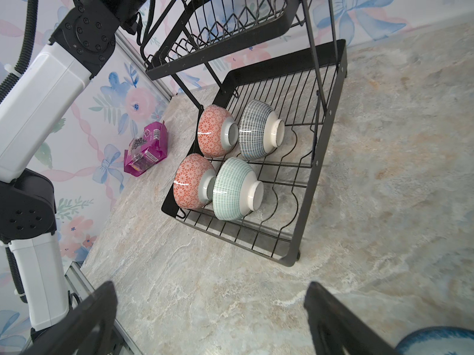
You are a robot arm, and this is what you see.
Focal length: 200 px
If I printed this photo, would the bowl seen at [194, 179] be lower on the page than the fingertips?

No.

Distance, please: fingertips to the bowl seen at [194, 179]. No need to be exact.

303 mm.

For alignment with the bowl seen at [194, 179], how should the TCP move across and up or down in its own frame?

Left by 39 mm; down by 88 mm.

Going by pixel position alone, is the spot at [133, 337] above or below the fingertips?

Below.

